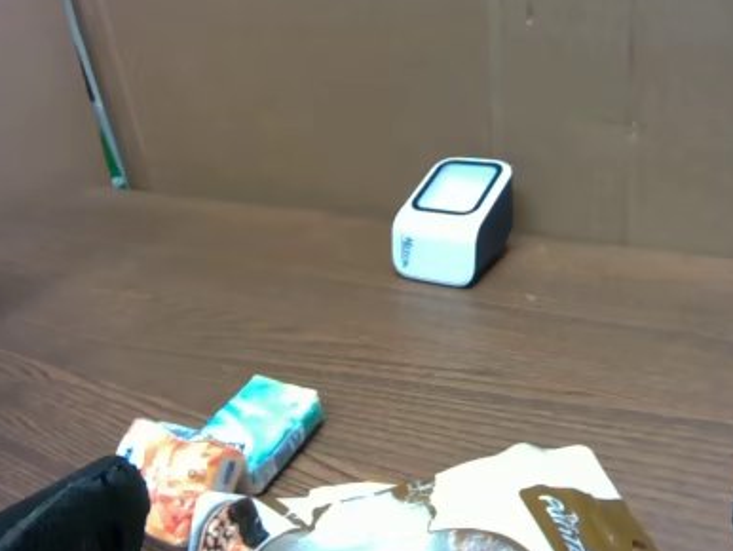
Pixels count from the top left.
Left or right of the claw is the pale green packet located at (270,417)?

Left, I think.

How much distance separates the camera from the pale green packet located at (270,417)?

Approximately 37.8cm.

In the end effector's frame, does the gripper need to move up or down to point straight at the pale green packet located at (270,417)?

Move the gripper down.

